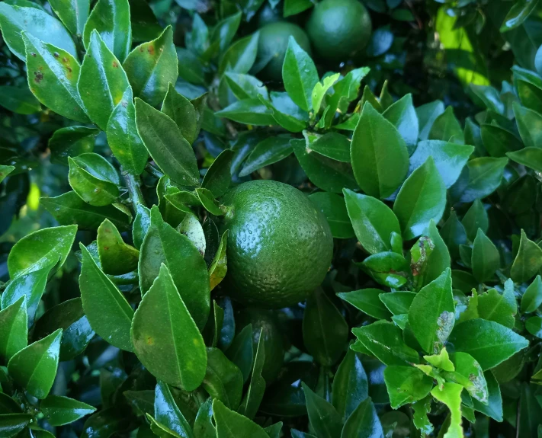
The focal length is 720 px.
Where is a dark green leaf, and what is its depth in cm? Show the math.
Location: (378, 155)
Edges: (370, 105), (385, 197)
Span in pixels = sqrt((385 - 370)^2 + (197 - 105)^2) = 93 px
Real span ≈ 4.2 cm
Distance = focal length * real span / span in pixels = 720 * 4.2 / 93 = 32.5 cm
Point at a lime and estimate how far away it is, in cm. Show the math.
Location: (274, 244)
Edges: (264, 180), (283, 306)
Span in pixels = sqrt((283 - 264)^2 + (306 - 180)^2) = 127 px
Real span ≈ 5.3 cm
Distance = focal length * real span / span in pixels = 720 * 5.3 / 127 = 30.0 cm
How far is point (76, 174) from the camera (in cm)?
28.9
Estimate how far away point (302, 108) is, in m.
0.36
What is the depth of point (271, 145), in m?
0.37
